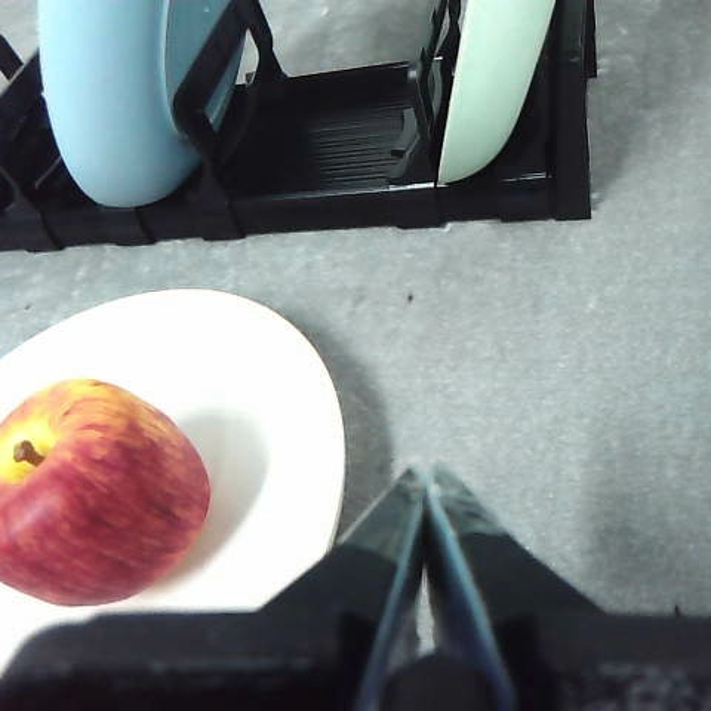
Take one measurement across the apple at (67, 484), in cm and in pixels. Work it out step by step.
Real span: about 7.3 cm
Edge pixels: (7, 415), (153, 583)
Apparent span = sqrt((153 - 7)^2 + (583 - 415)^2) = 223 px
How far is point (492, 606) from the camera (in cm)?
8.0
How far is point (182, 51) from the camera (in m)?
0.29
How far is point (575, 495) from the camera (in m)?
0.23
